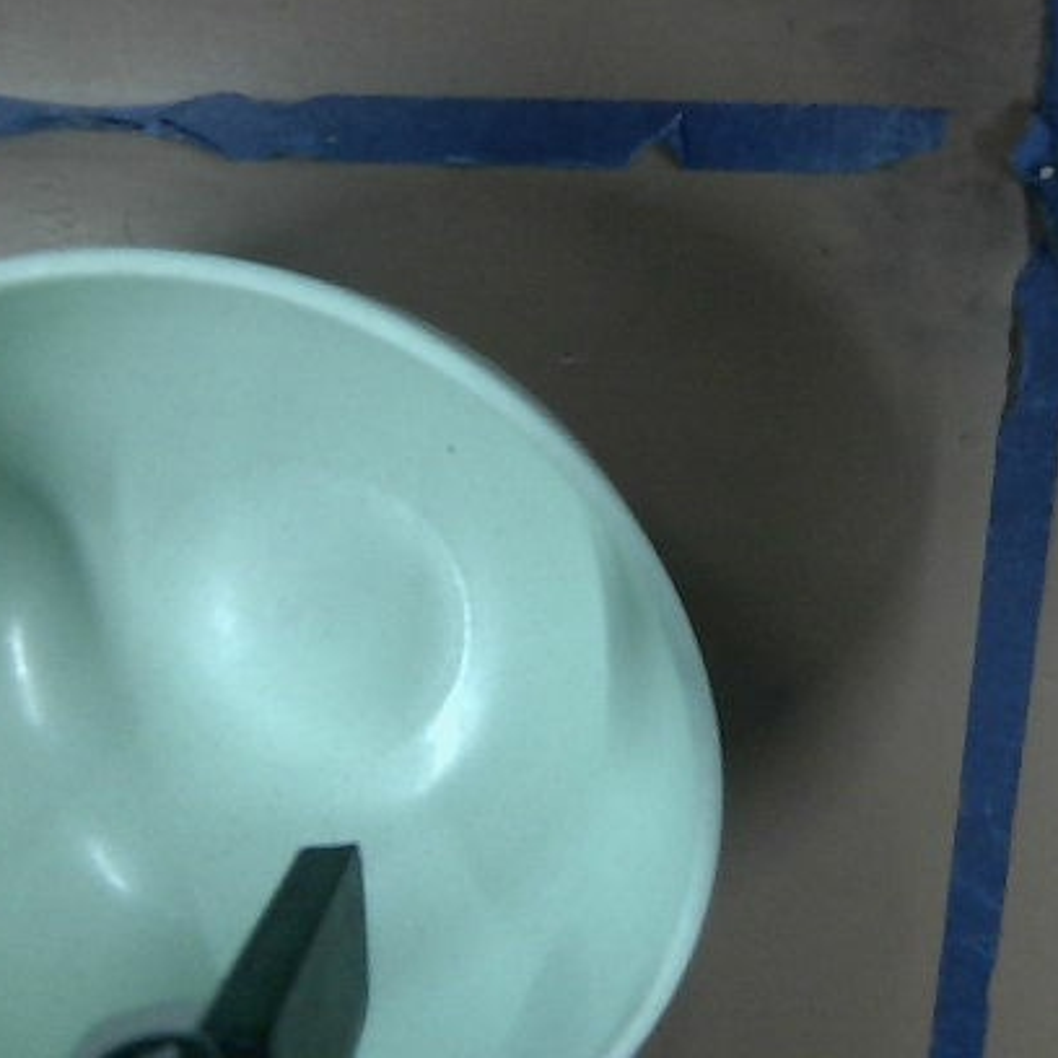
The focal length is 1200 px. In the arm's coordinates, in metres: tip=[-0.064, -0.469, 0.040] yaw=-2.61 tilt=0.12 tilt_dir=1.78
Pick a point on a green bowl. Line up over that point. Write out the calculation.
Green bowl: at (193, 672)
Going straight down, the gripper lands at: (717, 723)
Gap right in the picture ~ -0.088 m
Gap up in the picture ~ 0.011 m
Picture right, in the arm's axes = (cos(yaw), sin(yaw)) = (cos(-2.61), sin(-2.61)) = (-0.862, -0.507)
Picture up, in the arm's axes = (-sin(yaw), cos(yaw)) = (0.507, -0.862)
Move = gap right * picture right + gap up * picture up = -0.088 * (-0.862, -0.507) + 0.011 * (0.507, -0.862) = (0.081, 0.035) m
Goal = tip + move = (-0.064, -0.469) + (0.081, 0.035) = (0.017, -0.434) m
Distance to move = sqrt(0.081**2 + 0.035**2) = 0.088 m
Lined up to begin with (within 0.02 m)? 0.088 >= 0.02, so no
